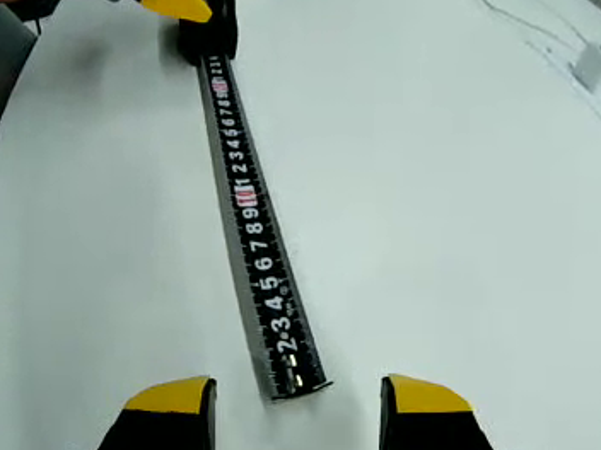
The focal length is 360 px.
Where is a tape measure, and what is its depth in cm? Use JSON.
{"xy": [277, 324], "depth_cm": 15.0}
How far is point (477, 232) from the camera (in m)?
0.196
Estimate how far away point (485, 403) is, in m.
0.142
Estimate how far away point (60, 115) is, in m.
0.226
